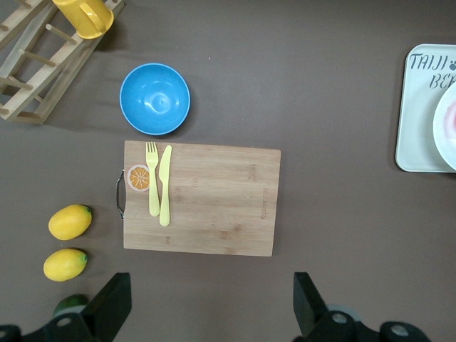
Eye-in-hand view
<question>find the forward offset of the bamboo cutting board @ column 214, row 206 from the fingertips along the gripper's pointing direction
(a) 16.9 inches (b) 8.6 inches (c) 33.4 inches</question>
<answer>(a) 16.9 inches</answer>
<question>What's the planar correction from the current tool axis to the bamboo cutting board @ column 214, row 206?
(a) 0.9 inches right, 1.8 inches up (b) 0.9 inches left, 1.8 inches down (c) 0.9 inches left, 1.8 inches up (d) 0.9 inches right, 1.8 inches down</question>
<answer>(b) 0.9 inches left, 1.8 inches down</answer>
